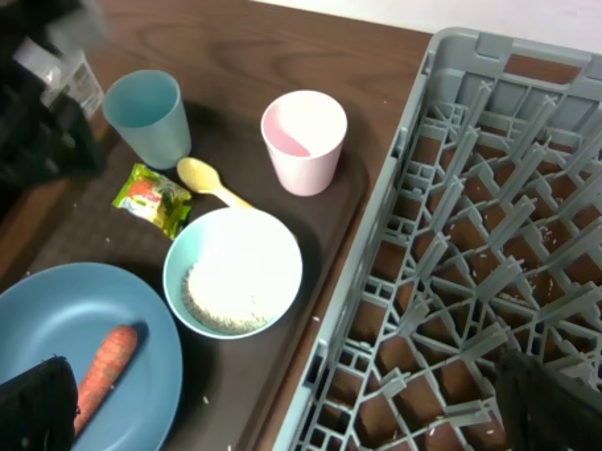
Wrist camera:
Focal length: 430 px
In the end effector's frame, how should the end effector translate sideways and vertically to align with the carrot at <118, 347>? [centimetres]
13.8 centimetres left, 16.9 centimetres down
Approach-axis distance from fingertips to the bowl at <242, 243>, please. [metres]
0.297 metres
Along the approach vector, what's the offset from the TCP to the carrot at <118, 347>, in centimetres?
22.1 centimetres
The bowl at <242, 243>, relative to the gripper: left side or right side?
left
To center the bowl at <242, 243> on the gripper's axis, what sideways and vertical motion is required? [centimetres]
3.5 centimetres left, 10.6 centimetres down
